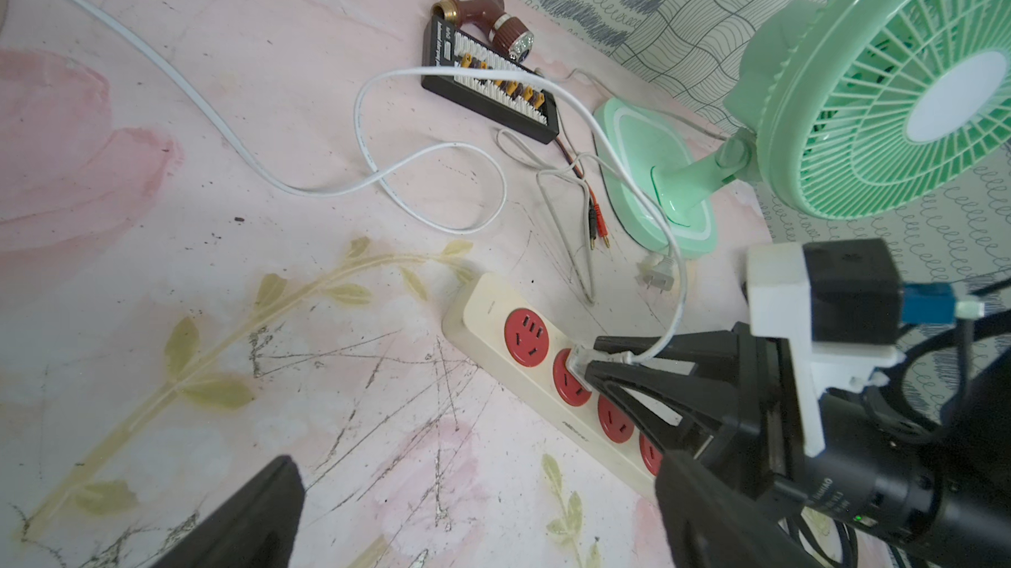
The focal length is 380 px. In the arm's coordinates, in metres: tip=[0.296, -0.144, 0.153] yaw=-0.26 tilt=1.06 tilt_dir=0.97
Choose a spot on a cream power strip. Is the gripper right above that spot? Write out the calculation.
Cream power strip: pixel (483, 302)
Going straight down, the gripper lands at: (350, 478)
Error right in the image ~ 0.064 m
Error up in the image ~ 0.096 m
Image right, in the arm's axes = (cos(yaw), sin(yaw)) = (cos(-0.26), sin(-0.26)) = (0.966, -0.257)
Image up, in the arm's axes = (-sin(yaw), cos(yaw)) = (0.257, 0.966)
Move = error right * image right + error up * image up = 0.064 * (0.966, -0.257) + 0.096 * (0.257, 0.966) = (0.086, 0.076) m
Target = tip + move = (0.296, -0.144) + (0.086, 0.076) = (0.382, -0.068) m
Distance to move = sqrt(0.086**2 + 0.076**2) = 0.115 m
Lined up (within 0.02 m)? 0.115 >= 0.02, so no
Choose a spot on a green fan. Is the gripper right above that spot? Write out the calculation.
Green fan: pixel (908, 88)
Going straight down, the gripper lands at: (350, 478)
Error right in the image ~ 0.301 m
Error up in the image ~ 0.228 m
Image right, in the arm's axes = (cos(yaw), sin(yaw)) = (cos(-0.26), sin(-0.26)) = (0.966, -0.257)
Image up, in the arm's axes = (-sin(yaw), cos(yaw)) = (0.257, 0.966)
Move = error right * image right + error up * image up = 0.301 * (0.966, -0.257) + 0.228 * (0.257, 0.966) = (0.349, 0.143) m
Target = tip + move = (0.296, -0.144) + (0.349, 0.143) = (0.645, -0.001) m
Distance to move = sqrt(0.349**2 + 0.143**2) = 0.377 m
Lined up (within 0.02 m)? 0.377 >= 0.02, so no
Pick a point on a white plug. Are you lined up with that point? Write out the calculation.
White plug: pixel (579, 357)
Going straight down, the gripper lands at: (350, 478)
Error right in the image ~ 0.134 m
Error up in the image ~ 0.069 m
Image right, in the arm's axes = (cos(yaw), sin(yaw)) = (cos(-0.26), sin(-0.26)) = (0.966, -0.257)
Image up, in the arm's axes = (-sin(yaw), cos(yaw)) = (0.257, 0.966)
Move = error right * image right + error up * image up = 0.134 * (0.966, -0.257) + 0.069 * (0.257, 0.966) = (0.147, 0.032) m
Target = tip + move = (0.296, -0.144) + (0.147, 0.032) = (0.443, -0.112) m
Distance to move = sqrt(0.147**2 + 0.032**2) = 0.150 m
Lined up (within 0.02 m)? 0.150 >= 0.02, so no
